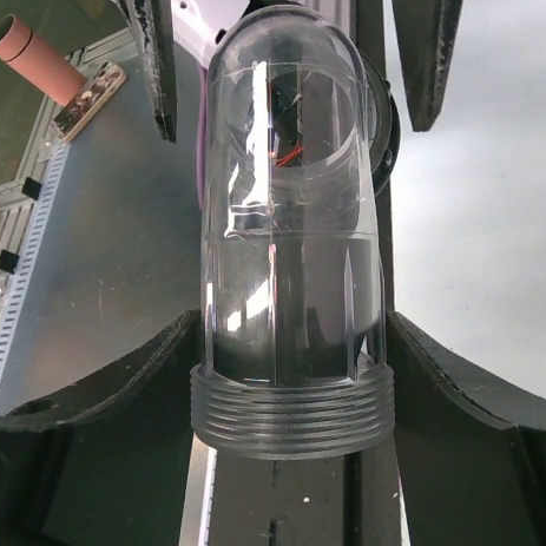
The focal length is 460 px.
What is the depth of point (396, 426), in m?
0.122
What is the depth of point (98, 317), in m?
0.539
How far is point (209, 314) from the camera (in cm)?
12.8
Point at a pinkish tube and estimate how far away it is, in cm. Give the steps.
Location: (14, 44)
Endpoints: (23, 76), (47, 45)
Size in pixels = sqrt((47 - 23)**2 + (76 - 45)**2) = 39 px
Actual size ~ 6.0 cm
Depth = focal length * actual size / size in pixels = 460 * 6.0 / 39 = 70.8 cm
